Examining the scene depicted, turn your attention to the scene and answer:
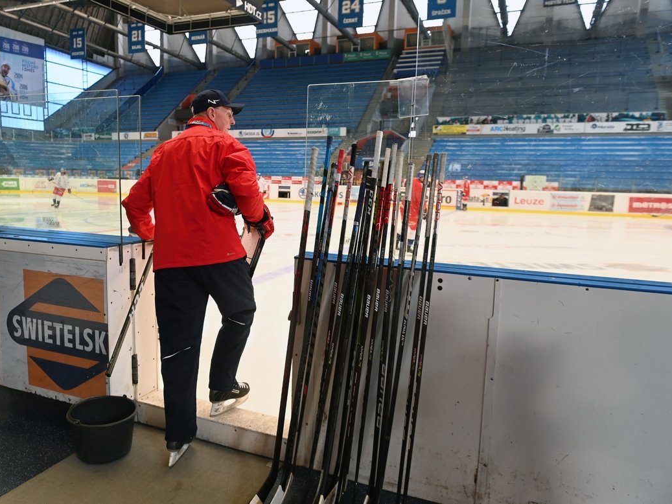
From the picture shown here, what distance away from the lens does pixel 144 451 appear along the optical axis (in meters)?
1.75

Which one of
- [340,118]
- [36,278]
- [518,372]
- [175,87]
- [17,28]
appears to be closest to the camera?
[518,372]

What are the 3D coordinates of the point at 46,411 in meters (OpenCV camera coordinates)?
(-1.22, 0.67, 2.02)

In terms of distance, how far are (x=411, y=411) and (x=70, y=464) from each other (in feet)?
3.91

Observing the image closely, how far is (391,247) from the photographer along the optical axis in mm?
1451

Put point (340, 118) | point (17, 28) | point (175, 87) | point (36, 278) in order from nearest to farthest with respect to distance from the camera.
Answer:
point (340, 118)
point (36, 278)
point (17, 28)
point (175, 87)

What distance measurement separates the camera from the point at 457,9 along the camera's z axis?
1.65m

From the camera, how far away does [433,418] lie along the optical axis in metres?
1.53

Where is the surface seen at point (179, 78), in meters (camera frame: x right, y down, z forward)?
(-7.09, -7.84, 21.61)

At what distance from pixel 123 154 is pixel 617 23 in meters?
1.86

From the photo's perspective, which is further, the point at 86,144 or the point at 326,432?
the point at 86,144

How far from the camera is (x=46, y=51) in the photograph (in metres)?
18.4

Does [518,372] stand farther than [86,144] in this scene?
No

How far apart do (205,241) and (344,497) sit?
95 cm

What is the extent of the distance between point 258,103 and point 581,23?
18054 mm

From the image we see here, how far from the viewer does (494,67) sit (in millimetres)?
1599

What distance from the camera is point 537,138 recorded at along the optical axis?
1563 mm

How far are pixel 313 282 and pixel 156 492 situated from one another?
2.76 ft

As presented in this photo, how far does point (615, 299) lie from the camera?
1.34 meters

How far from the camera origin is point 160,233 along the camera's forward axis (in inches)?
61.3

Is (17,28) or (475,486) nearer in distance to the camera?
(475,486)

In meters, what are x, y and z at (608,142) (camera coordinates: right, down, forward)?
(0.84, -0.34, 1.47)

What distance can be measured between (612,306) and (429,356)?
0.54 m
